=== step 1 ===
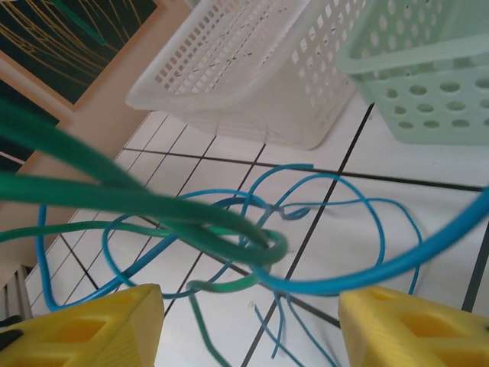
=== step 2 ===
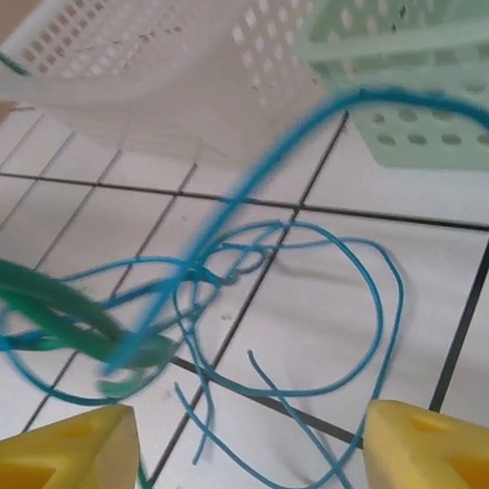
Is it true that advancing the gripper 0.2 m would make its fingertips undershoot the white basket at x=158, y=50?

Yes

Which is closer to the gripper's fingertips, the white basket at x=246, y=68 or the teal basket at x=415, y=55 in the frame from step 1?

The teal basket

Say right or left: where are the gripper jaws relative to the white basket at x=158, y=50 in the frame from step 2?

Right

